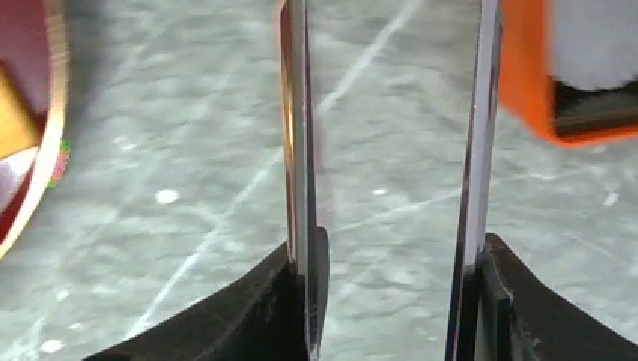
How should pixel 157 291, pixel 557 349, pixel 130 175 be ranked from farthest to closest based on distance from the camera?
pixel 157 291
pixel 130 175
pixel 557 349

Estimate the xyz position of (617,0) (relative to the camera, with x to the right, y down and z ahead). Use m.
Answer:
(0.140, -0.084, 0.286)

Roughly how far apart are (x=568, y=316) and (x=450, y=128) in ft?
0.758

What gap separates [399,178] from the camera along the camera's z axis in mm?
320

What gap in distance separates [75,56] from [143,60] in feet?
0.085

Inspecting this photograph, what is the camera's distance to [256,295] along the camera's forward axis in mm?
102

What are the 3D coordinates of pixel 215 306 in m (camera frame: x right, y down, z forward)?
(-0.015, 0.018, 0.100)

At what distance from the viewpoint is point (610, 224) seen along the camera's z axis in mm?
343

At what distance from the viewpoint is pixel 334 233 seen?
328mm

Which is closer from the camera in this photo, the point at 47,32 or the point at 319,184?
the point at 47,32

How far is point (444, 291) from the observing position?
348mm

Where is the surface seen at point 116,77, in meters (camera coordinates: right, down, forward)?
(-0.083, -0.044, 0.290)

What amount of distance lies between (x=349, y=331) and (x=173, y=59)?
0.542ft

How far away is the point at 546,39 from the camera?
23.5 centimetres

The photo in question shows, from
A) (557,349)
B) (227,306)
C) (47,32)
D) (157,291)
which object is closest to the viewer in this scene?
(557,349)

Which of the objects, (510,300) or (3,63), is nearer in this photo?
(510,300)

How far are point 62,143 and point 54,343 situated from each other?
10.2 cm

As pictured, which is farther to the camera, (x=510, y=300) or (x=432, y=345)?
(x=432, y=345)

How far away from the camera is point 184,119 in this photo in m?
0.299

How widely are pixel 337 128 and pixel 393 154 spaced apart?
30mm

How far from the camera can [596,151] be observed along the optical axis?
0.324m

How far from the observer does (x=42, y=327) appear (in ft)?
1.090

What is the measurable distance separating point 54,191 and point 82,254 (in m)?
0.033
